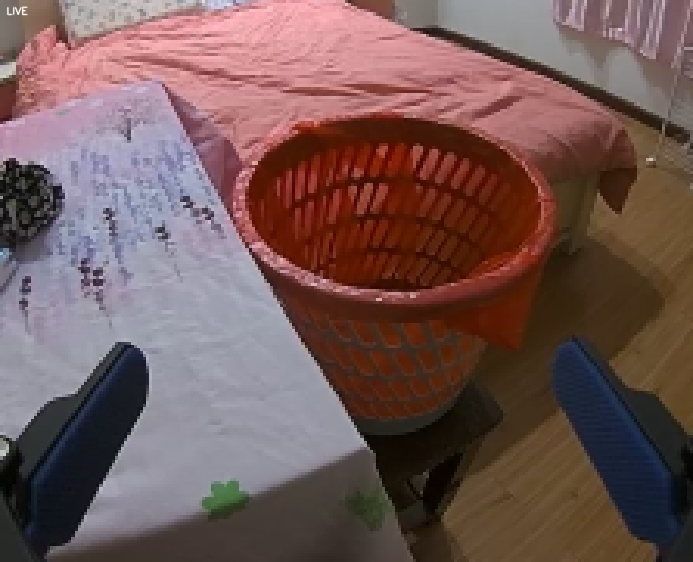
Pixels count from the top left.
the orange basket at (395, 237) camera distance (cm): 57.6
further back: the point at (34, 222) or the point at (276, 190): point at (276, 190)
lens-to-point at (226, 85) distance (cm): 125.5
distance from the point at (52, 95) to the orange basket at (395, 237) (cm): 129.4
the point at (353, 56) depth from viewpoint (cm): 137.7
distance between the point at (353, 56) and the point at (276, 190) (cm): 108.9
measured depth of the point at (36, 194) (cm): 33.3
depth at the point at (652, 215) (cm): 148.6
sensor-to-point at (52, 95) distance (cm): 125.2
